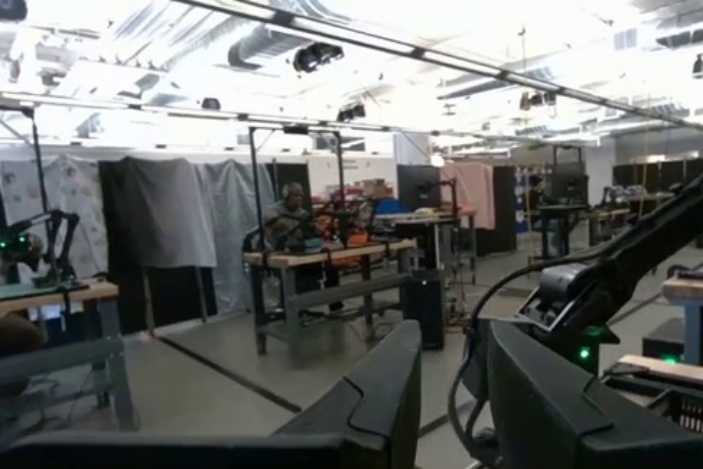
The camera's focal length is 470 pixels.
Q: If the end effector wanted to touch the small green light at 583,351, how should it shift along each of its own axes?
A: You'd move 5.9 inches to the right, 7.0 inches down and 11.7 inches forward.
